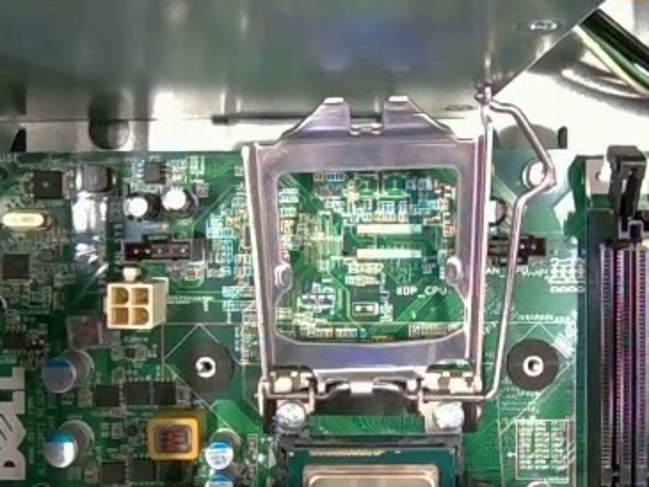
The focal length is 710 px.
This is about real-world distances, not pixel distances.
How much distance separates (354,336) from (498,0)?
0.307ft

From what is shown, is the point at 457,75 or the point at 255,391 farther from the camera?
the point at 255,391

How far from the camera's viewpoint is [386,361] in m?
0.156

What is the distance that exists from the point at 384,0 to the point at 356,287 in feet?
0.283

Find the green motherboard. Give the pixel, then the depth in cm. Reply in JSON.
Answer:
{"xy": [27, 272], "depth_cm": 16.2}

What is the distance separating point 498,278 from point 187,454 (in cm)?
8.0

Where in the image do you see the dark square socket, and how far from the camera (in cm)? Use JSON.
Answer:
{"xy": [333, 441], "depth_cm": 15.8}

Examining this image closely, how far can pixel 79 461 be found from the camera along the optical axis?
0.533 feet

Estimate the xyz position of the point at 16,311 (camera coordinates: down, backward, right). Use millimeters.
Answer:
(16, -163, -71)

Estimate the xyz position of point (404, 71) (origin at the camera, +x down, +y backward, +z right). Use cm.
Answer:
(-3.0, -12.2, 1.4)

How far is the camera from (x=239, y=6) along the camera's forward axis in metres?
0.087

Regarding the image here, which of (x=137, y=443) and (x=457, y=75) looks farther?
(x=137, y=443)

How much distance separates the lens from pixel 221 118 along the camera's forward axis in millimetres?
168

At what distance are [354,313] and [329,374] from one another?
0.015 meters

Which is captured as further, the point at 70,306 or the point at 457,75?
the point at 70,306

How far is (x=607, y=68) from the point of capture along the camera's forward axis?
168mm

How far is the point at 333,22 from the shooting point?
3.68 inches

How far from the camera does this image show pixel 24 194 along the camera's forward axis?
0.533 ft

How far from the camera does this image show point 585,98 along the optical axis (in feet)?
0.553
